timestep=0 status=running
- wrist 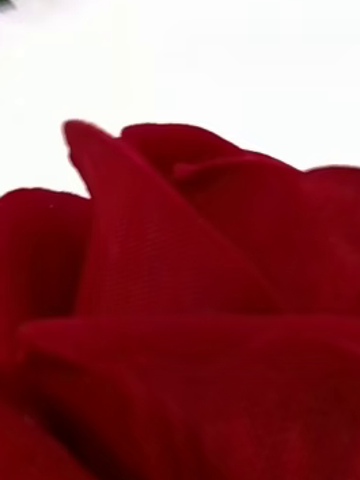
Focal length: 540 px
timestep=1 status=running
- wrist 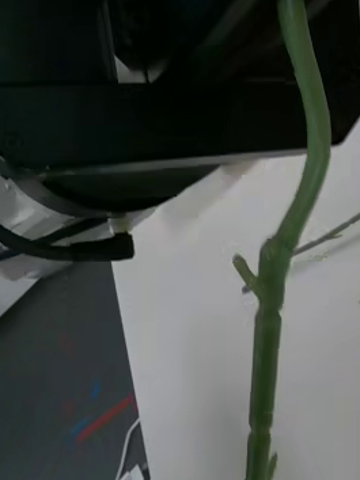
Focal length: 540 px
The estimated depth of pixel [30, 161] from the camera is 13.5 cm.
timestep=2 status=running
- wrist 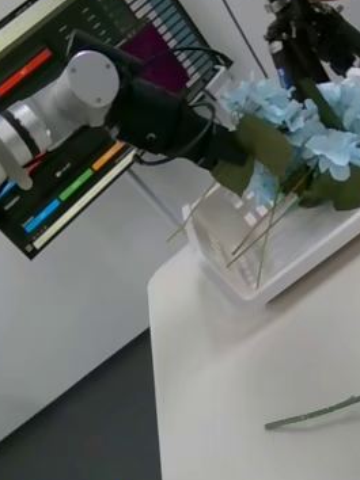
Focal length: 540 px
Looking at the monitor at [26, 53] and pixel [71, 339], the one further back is pixel [71, 339].
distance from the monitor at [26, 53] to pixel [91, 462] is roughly 163.6 cm
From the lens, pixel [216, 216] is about 93.9 cm away.
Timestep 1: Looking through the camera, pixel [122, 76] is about 15.4 cm away.
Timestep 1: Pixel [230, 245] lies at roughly 59.9 cm from the camera.
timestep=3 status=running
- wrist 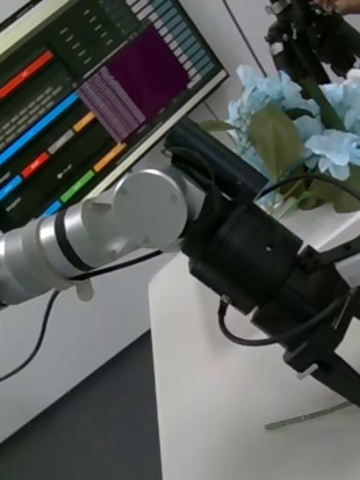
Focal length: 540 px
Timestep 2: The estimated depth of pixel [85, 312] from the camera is 276.1 cm.
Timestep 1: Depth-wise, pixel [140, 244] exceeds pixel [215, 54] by 61.5 cm.
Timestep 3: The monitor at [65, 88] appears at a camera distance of 203.1 cm.
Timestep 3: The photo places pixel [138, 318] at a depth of 281.6 cm.
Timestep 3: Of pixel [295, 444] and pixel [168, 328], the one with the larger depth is pixel [168, 328].
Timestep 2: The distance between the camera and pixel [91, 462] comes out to 223.4 cm.
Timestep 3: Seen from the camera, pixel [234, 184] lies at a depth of 46.4 cm.
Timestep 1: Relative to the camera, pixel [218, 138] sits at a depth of 15.1 cm.
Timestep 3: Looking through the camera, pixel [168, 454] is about 63.9 cm away.
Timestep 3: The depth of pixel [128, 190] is 45.0 cm.
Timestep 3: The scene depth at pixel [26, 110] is 197.2 cm.
